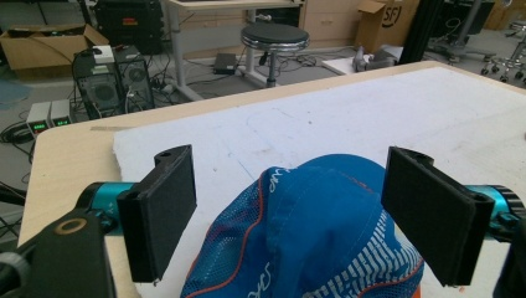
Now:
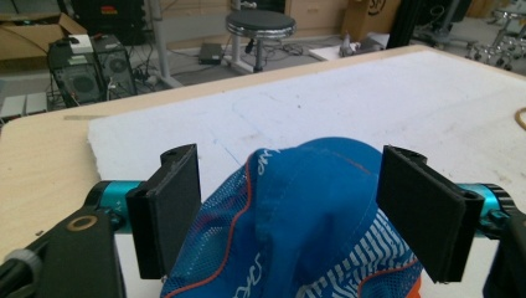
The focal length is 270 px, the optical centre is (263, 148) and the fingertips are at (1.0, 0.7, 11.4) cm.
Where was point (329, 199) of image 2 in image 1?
[331, 217]
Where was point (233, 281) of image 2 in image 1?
[245, 286]
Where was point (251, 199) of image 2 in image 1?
[262, 213]
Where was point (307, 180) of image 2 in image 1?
[313, 200]
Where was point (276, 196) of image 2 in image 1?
[284, 213]
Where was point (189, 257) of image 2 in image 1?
[205, 263]
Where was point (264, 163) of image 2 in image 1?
[275, 182]
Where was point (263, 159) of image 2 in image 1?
[274, 178]
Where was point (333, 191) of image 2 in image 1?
[336, 210]
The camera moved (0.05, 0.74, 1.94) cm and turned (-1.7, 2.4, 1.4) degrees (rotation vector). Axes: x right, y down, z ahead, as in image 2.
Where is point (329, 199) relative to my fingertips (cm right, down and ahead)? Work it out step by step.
In image 1: (331, 217)
Lens distortion: small
With the camera's turn undone = (331, 217) rotated by (1.7, -2.4, -1.4) degrees = (320, 206)
Disparity in x = 320 - 329 = -9 px, too small to triangulate
Depth by eye ≈ 13.1 cm
Right of the camera = (x - centre x) · depth / focal length = (329 - 263) · 13.1 / 270 = 3.2 cm
Down from the camera = (y - centre y) · depth / focal length = (199 - 148) · 13.1 / 270 = 2.5 cm
From the fingertips = (right, down, depth) - fingertips = (3.2, 2.5, 13.1) - (1.0, 0.7, 11.4) = (2.2, 1.8, 1.7) cm
Between the fingers? no
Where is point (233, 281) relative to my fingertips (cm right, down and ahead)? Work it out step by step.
In image 1: (245, 286)
Lens distortion: small
With the camera's turn undone = (245, 286) rotated by (1.7, -2.4, -1.4) degrees = (237, 277)
Disparity in x = 237 - 233 = 4 px, too small to triangulate
Depth by eye ≈ 14.4 cm
Right of the camera = (x - centre x) · depth / focal length = (233 - 263) · 14.4 / 270 = -1.6 cm
Down from the camera = (y - centre y) · depth / focal length = (281 - 148) · 14.4 / 270 = 7.1 cm
From the fingertips = (right, down, depth) - fingertips = (-1.6, 7.1, 14.4) - (1.0, 0.7, 11.4) = (-2.6, 6.4, 3.0) cm
Between the fingers? no
